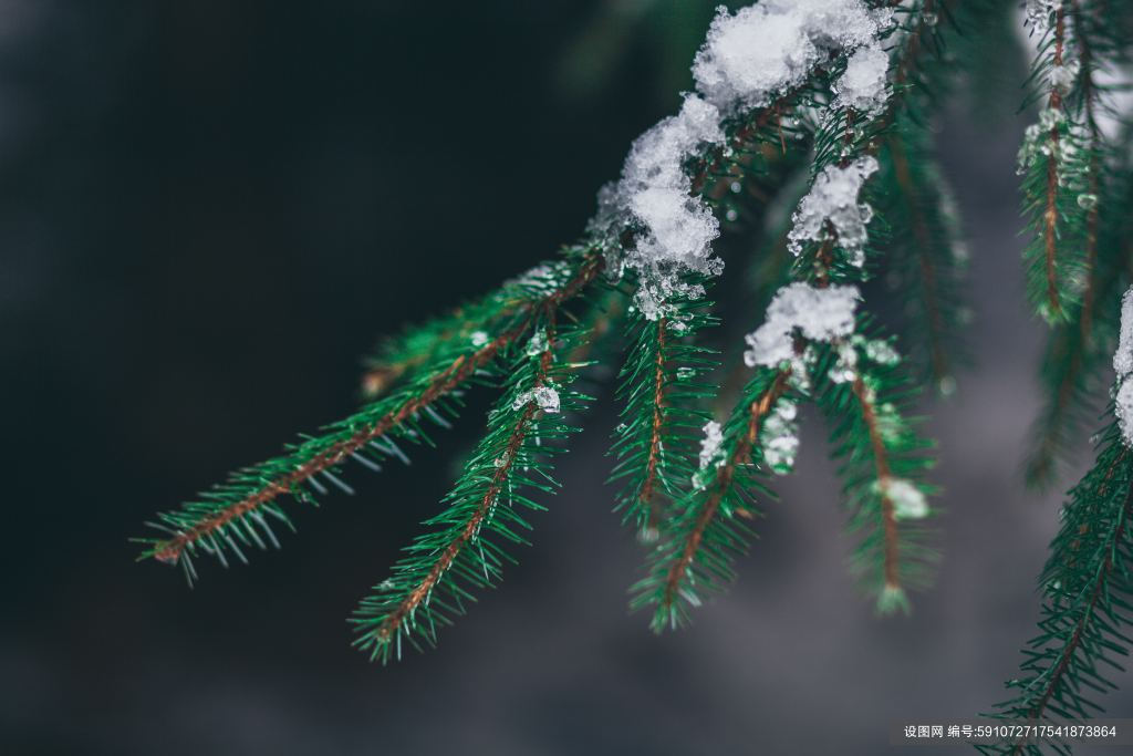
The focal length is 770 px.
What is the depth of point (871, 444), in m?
0.18
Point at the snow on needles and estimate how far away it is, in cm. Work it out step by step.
Position in the image: (802, 318)
Edge pixels: (744, 352), (856, 290)
Apparent span = sqrt((856 - 744)^2 + (352 - 290)^2) = 128 px
Real span: about 3.1 cm
Depth = focal length * real span / apparent span = 770 * 3.1 / 128 = 18.6 cm
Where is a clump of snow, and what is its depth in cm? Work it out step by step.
Position in the image: (666, 206)
Edge pixels: (657, 318), (689, 95)
Apparent span = sqrt((689 - 657)^2 + (318 - 95)^2) = 225 px
Real span: about 6.0 cm
Depth = focal length * real span / apparent span = 770 * 6.0 / 225 = 20.5 cm
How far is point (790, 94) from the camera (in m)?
0.21
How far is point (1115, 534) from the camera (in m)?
0.19
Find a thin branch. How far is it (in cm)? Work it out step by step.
Position in the image: (380, 425)
Edge pixels: (162, 561), (601, 269)
Apparent span = sqrt((601 - 162)^2 + (561 - 269)^2) = 527 px
Real span: about 14.4 cm
Depth = focal length * real span / apparent span = 770 * 14.4 / 527 = 21.0 cm
